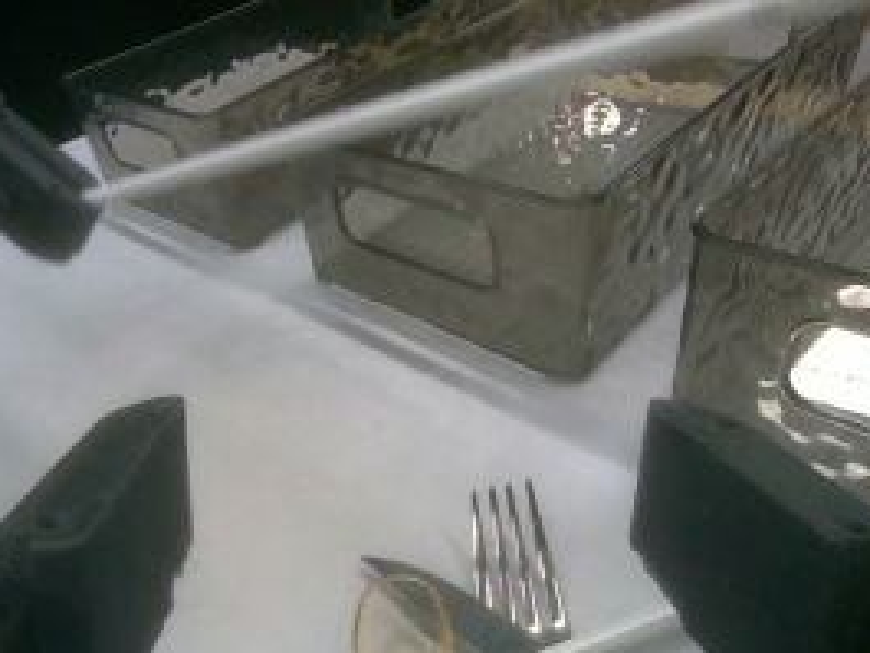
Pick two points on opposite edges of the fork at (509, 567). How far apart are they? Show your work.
True size ≈ 2.4 cm
Edge pixels: (473, 577), (549, 557)
Size in the image = sqrt((549 - 473)^2 + (577 - 557)^2) = 79 px
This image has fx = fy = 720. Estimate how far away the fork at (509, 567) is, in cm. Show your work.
Depth = focal length * true size / size in the image = 720 * 2.4 / 79 = 21.9 cm
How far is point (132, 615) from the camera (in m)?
0.077
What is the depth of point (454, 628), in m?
0.197
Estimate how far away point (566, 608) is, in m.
0.202
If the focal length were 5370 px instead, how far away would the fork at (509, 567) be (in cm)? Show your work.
Depth = focal length * true size / size in the image = 5370 * 2.4 / 79 = 163.1 cm
